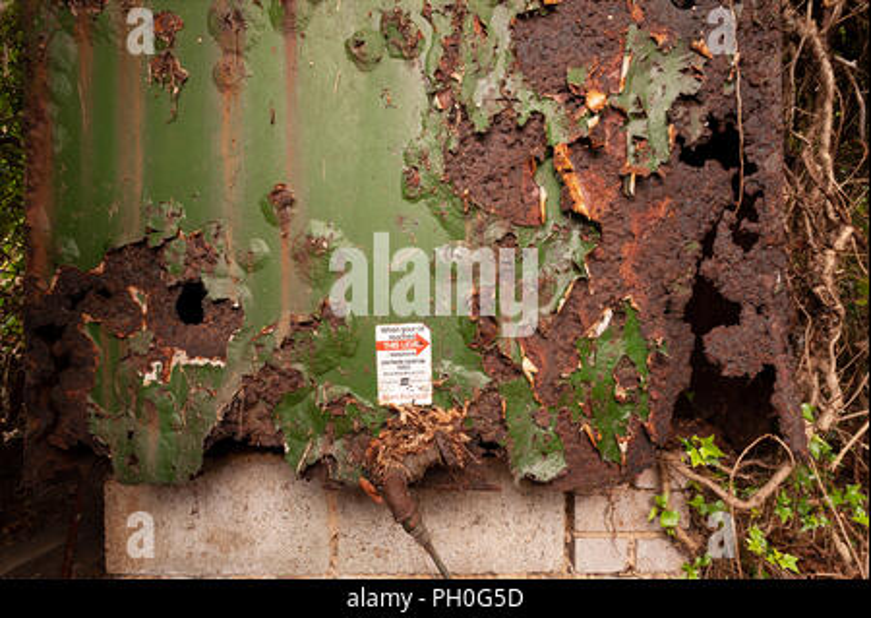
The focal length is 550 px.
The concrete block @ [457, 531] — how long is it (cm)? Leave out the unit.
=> 44.0
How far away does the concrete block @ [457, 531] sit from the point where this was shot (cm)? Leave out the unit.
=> 107.8
